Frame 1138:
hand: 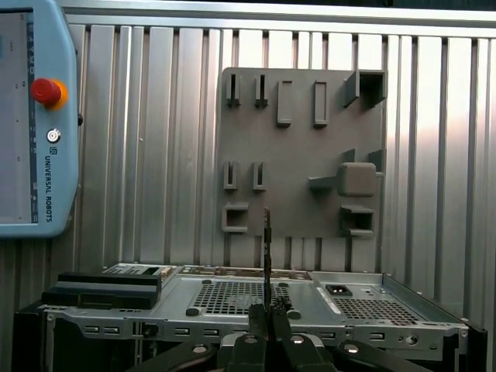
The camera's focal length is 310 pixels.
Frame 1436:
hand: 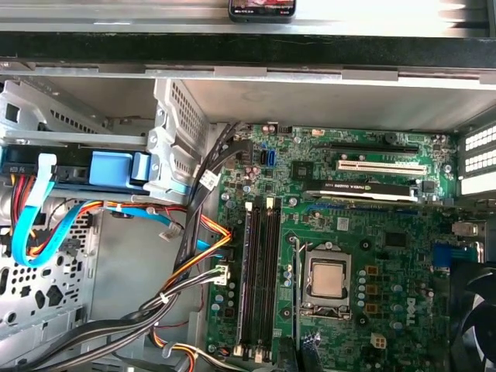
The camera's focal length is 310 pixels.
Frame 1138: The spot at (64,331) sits 237 mm from the camera.
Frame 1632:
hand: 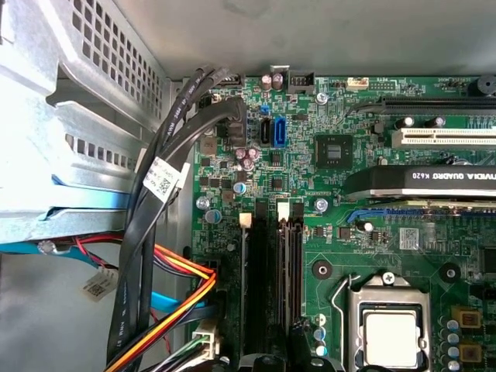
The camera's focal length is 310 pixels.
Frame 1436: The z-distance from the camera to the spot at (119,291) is 286 mm.
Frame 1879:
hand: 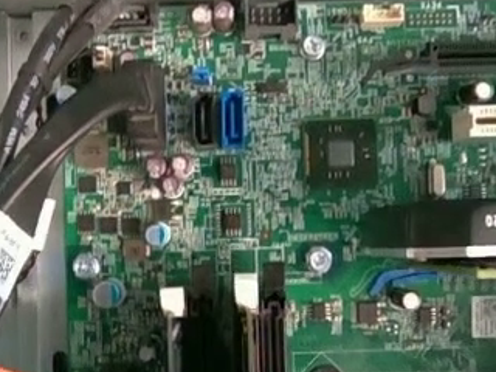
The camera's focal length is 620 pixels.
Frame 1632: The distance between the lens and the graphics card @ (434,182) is 114 mm.
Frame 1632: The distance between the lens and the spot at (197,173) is 187 mm.
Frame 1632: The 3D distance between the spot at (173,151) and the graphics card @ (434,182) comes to 103 mm.
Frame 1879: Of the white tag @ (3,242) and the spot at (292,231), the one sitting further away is the spot at (292,231).
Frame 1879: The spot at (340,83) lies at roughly 191 mm from the camera.
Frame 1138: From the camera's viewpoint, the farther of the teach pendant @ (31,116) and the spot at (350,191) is the teach pendant @ (31,116).
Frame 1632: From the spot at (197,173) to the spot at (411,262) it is 138 mm.
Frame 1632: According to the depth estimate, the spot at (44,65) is 84 mm from the camera.
